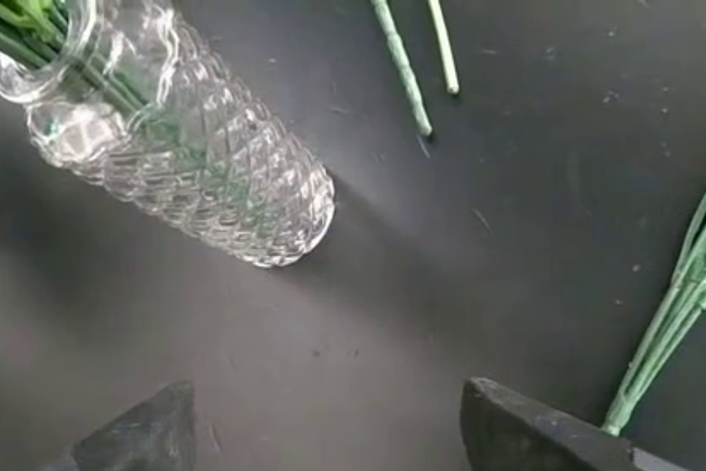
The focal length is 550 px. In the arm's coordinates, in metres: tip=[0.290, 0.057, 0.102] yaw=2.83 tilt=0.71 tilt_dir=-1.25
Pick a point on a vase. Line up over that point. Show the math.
Vase: pixel (179, 137)
Where the gripper would land: (447, 406)
Offset right in the picture ≈ -0.045 m
Offset up in the picture ≈ 0.069 m
Picture right, in the arm's axes = (cos(yaw), sin(yaw)) = (cos(2.83), sin(2.83)) = (-0.952, 0.307)
Picture up, in the arm's axes = (-sin(yaw), cos(yaw)) = (-0.307, -0.952)
Move = offset right · picture right + offset up · picture up = -0.045 · (-0.952, 0.307) + 0.069 · (-0.307, -0.952) = (0.022, -0.080) m
Goal = tip + move = (0.290, 0.057) + (0.022, -0.080) = (0.312, -0.023) m
Distance to move = √(0.022² + (-0.080)²) = 0.083 m
Already lined up (within 0.02 m)? 0.083 ≥ 0.02, so no
